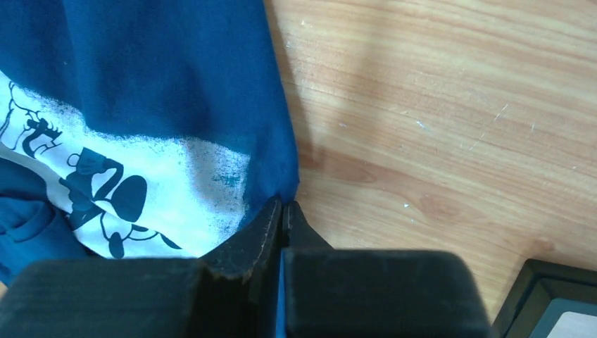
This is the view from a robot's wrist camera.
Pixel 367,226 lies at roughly one hundred fifty-five millimetres from the camera.
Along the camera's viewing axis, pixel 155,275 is thirty-three millimetres out.
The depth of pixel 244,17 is one hundred twenty-two millimetres.
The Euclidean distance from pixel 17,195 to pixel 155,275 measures two hundred fifteen millimetres.
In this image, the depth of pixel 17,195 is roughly one hundred eighty-two millimetres.
